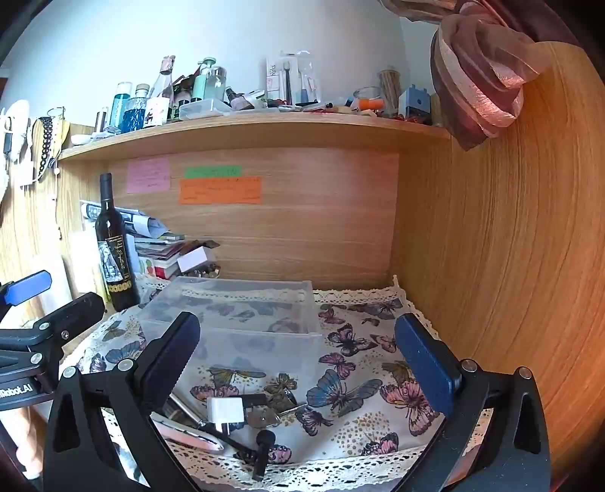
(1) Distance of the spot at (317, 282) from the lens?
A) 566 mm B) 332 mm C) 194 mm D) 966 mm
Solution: A
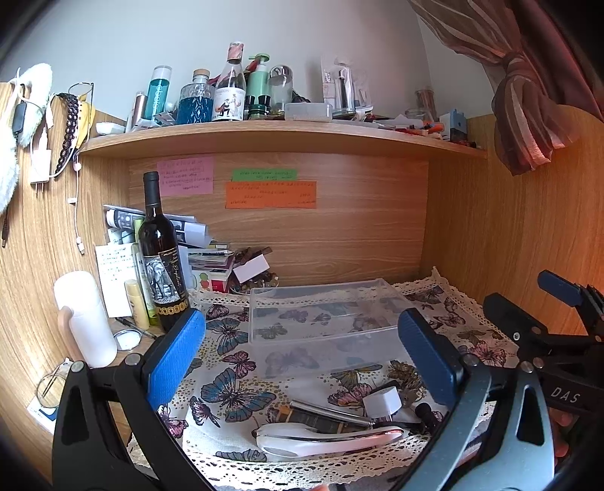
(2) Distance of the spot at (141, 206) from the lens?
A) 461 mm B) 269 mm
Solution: A
